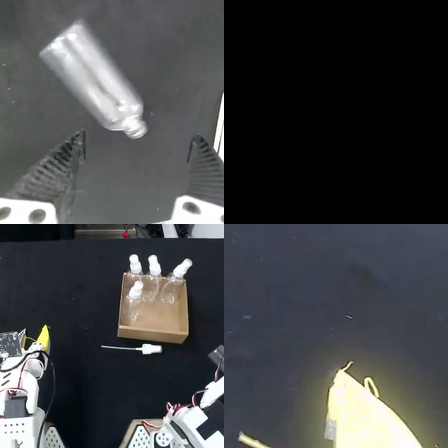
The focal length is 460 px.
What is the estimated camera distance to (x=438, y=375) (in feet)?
0.96

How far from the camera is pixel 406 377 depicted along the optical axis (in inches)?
11.19

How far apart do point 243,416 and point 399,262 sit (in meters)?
0.18

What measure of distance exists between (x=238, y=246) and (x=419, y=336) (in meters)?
0.14

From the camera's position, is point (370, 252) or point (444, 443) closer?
point (444, 443)

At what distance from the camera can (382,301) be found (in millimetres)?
327

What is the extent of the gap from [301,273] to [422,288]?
0.09m

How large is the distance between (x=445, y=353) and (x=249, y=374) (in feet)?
0.41

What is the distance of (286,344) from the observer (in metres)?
0.28

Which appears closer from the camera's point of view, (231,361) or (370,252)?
(231,361)

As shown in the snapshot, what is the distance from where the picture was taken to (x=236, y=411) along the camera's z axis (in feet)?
0.79

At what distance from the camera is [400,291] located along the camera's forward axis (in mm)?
337

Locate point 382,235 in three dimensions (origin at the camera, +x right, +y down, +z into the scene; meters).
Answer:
(0.036, -0.081, 0.380)

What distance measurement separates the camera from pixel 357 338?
29.7cm

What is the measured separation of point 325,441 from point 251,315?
0.10m

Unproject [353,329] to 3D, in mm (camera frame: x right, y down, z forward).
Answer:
(11, -5, 302)

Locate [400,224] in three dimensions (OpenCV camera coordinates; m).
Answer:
(0.052, -0.093, 0.396)

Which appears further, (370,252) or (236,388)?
(370,252)

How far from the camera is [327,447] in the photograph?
0.24 meters

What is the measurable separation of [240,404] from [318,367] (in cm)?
5.4

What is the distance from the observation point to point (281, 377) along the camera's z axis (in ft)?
0.86
